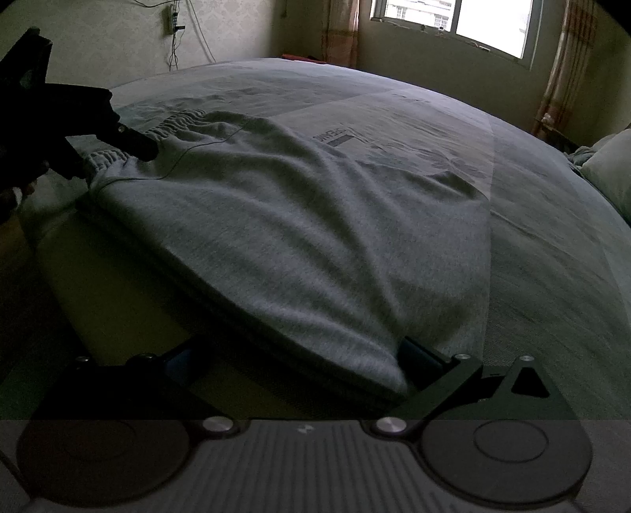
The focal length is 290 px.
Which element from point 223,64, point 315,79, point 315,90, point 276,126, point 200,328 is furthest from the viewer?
point 223,64

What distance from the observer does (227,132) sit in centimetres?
26.6

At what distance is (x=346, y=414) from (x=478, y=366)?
5.9 cm

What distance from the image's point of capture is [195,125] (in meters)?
0.261

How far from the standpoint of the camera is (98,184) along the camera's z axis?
16.9cm

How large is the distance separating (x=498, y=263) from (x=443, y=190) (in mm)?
94

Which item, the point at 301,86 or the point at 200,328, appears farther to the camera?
the point at 301,86

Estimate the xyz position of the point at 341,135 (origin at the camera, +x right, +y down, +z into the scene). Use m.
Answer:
(0.044, -0.196, 0.388)

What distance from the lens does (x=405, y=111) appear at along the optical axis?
22.62 inches

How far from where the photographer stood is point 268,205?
0.186 m

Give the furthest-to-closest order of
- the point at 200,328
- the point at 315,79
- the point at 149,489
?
the point at 315,79
the point at 200,328
the point at 149,489

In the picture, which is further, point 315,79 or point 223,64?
point 223,64

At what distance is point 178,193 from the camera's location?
6.60 inches

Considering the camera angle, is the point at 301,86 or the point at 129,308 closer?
the point at 129,308

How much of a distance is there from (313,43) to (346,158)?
2.733m

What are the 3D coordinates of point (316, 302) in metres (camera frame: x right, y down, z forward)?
(0.003, 0.014, 0.144)

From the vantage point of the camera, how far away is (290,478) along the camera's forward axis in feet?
0.139

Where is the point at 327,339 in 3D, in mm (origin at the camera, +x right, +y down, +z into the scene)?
(7, 30, 127)

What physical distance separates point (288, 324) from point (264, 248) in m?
0.049

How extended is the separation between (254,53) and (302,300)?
2.600 m

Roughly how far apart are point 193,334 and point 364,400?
0.088m

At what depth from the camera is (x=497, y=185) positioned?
0.353 metres

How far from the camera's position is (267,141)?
0.846ft
